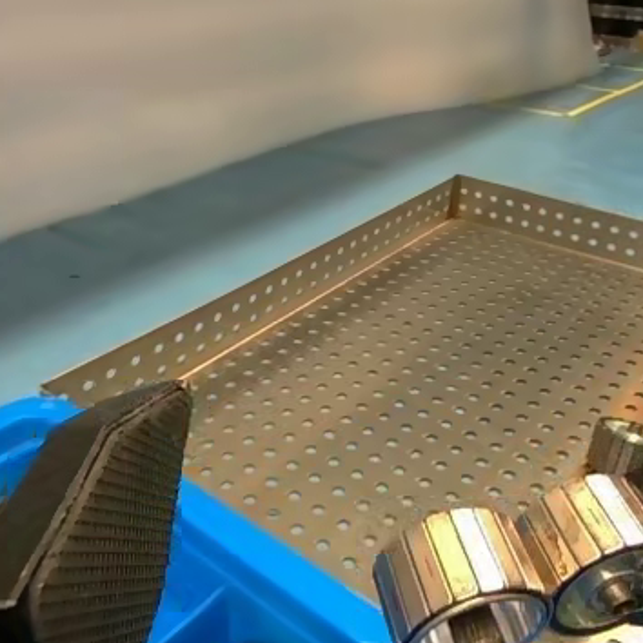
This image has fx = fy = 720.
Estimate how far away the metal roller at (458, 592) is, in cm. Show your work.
Real span ≈ 3.3 cm
Opposite edges: (385, 616), (533, 568)
Span in the image = sqrt((533 - 385)^2 + (616 - 568)^2) = 156 px
Distance = focal length * real span / span in the image = 720 * 3.3 / 156 = 15.2 cm
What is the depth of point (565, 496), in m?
0.170
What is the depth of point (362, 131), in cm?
82.7
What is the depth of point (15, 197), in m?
0.594
